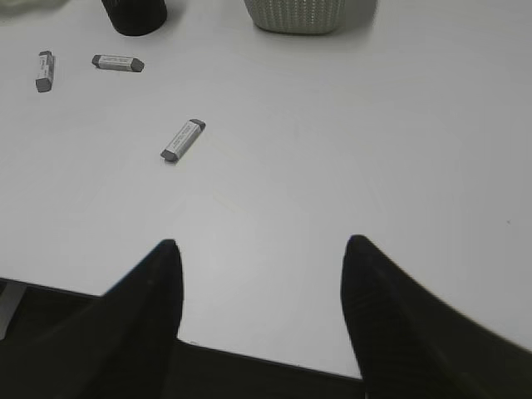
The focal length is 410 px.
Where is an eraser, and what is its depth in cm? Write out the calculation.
Pixel: (184, 139)
Edges: (166, 162), (199, 120)
Size in pixels = sqrt((199 - 166)^2 + (162 - 120)^2) = 53 px
True size: about 6.2 cm
Depth = focal length * true size / size in pixels = 410 * 6.2 / 53 = 48.0 cm
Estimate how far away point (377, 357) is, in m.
0.093
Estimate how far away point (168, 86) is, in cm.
50.3
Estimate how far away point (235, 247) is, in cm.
38.8
